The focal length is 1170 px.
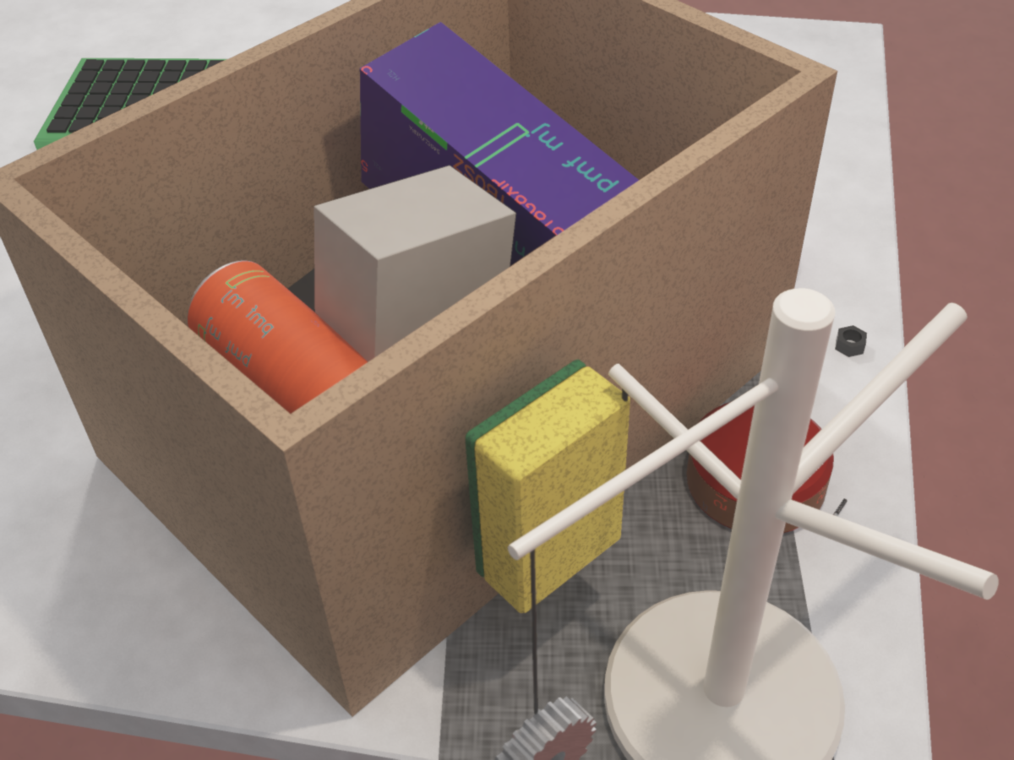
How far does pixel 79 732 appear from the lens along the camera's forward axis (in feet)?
5.327

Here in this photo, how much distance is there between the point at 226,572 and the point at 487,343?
23.3 cm

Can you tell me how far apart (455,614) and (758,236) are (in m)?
0.278

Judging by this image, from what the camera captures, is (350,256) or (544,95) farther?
(544,95)

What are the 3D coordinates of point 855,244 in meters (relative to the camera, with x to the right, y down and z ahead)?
(0.262, -0.102, 0.883)

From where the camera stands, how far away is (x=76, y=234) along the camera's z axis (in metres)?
0.565

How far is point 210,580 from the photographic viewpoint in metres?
0.691

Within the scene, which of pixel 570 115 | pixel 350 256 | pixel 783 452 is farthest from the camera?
pixel 570 115

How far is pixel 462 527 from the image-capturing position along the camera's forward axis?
606 mm

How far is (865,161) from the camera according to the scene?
0.953 m

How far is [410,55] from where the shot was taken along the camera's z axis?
2.198 feet

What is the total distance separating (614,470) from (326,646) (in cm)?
16.8

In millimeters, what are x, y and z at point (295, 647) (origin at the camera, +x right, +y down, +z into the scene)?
(-115, 145, 636)

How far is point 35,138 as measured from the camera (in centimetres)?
101.1

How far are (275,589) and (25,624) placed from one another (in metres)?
0.178

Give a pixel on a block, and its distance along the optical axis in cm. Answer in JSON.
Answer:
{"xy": [406, 255], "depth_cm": 56.4}

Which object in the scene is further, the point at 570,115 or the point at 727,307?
the point at 570,115

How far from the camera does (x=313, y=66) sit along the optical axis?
702mm
